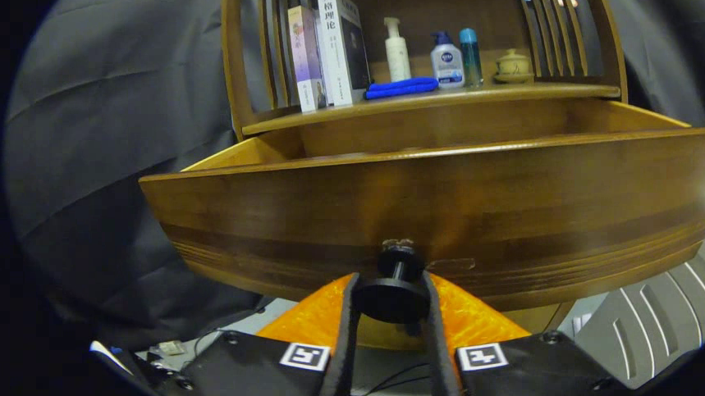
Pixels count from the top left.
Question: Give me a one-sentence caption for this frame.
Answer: A gripper with orange-lined fingers holds the dark round knob of an open wooden drawer, with books and bottles on the shelf above it.

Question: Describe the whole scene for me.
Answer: A brown wooden drawer is pulled open, with the gripper's two fingers around its dark knob. On the wooden shelf above are some books, a folded blue cloth, a few bottles and a small lidded pot. Dark grey fabric hangs in the background.

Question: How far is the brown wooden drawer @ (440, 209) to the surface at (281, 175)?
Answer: 0.090 m.

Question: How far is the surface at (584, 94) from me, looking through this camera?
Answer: 0.203 m.

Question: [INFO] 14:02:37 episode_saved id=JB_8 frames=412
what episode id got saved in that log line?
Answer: JB_8

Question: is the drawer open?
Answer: Yes, it's pulled open.

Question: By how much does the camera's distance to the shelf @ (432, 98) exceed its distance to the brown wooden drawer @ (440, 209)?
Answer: 0.141 m.

